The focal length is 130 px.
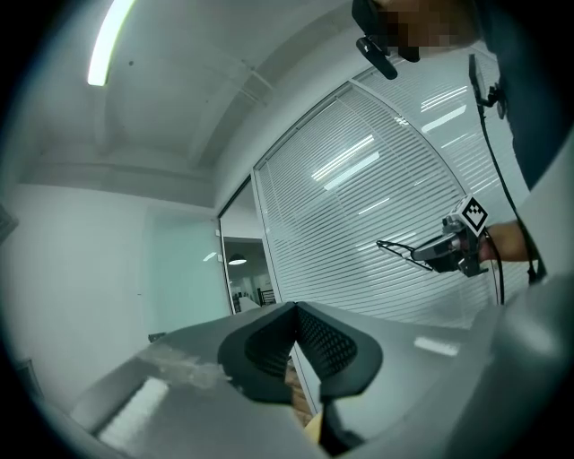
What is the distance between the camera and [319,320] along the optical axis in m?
0.07

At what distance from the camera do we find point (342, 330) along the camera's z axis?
5.4 centimetres

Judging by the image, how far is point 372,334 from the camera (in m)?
0.05

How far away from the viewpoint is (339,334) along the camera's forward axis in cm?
5.3

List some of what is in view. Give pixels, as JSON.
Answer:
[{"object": "glasses", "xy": [388, 245]}]

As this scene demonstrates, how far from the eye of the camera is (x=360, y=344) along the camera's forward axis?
0.137 ft

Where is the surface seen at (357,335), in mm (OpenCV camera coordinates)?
(31, 49, 48)

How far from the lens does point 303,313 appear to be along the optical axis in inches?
3.26

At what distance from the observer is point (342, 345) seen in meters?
0.05

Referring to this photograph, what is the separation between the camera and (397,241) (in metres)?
0.50
